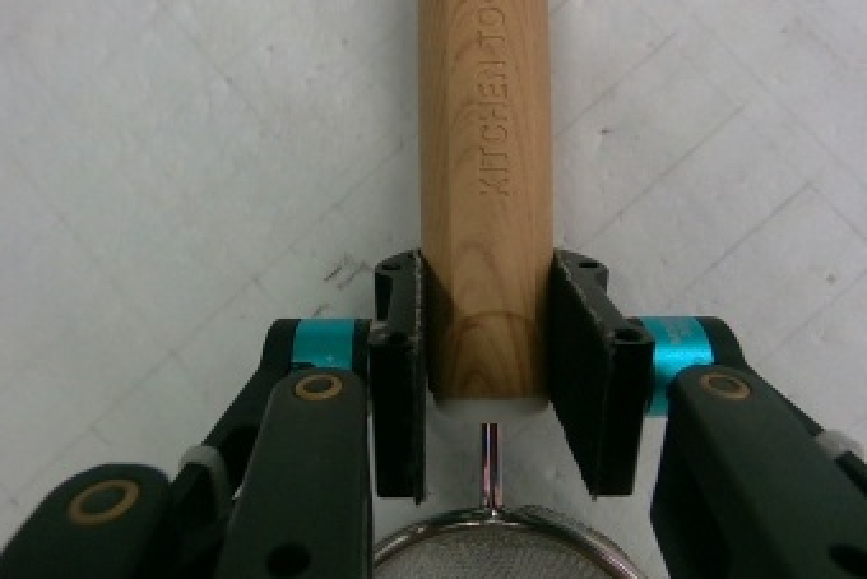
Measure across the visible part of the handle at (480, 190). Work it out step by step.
Physical size: about 2.0 cm
Endpoints: (421, 191), (549, 190)
Size in pixels = sqrt((549 - 421)^2 + (191 - 190)^2) = 128 px
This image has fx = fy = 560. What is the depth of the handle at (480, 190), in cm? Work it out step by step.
Distance = focal length * physical size / size in pixels = 560 * 2.0 / 128 = 8.8 cm
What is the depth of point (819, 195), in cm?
10.5
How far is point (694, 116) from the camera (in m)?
0.108
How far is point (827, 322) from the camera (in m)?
0.104
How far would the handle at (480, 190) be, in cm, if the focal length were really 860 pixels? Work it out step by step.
Distance = focal length * physical size / size in pixels = 860 * 2.0 / 128 = 13.4 cm
